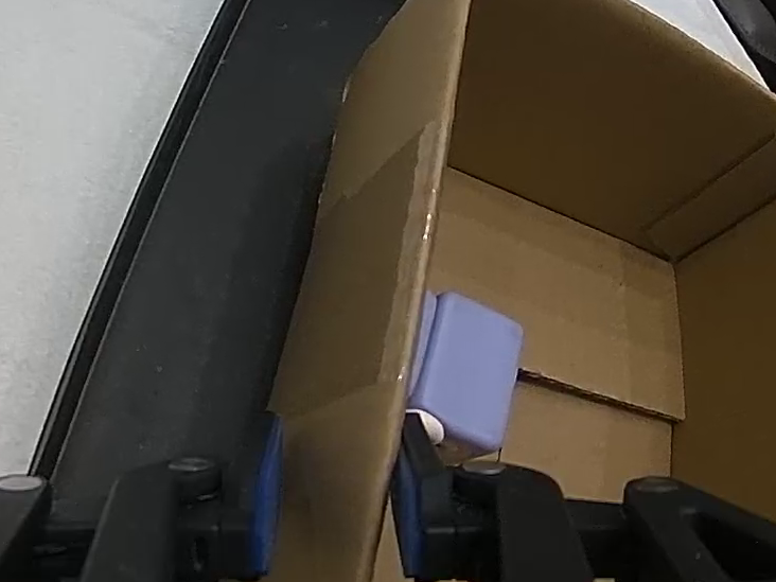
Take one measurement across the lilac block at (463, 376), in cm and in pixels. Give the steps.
Physical size ≈ 3.7 cm
Opposite edges: (452, 443), (477, 302)
Apparent size = √((477 - 452)² + (443 - 302)²) = 143 px
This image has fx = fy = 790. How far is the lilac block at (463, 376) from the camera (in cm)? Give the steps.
Distance = focal length × physical size / apparent size = 790 × 3.7 / 143 = 20.4 cm
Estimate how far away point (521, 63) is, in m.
0.230
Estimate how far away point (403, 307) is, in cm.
14.5
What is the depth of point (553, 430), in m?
0.245
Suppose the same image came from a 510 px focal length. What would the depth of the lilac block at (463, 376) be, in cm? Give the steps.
Distance = focal length × physical size / apparent size = 510 × 3.7 / 143 = 13.2 cm
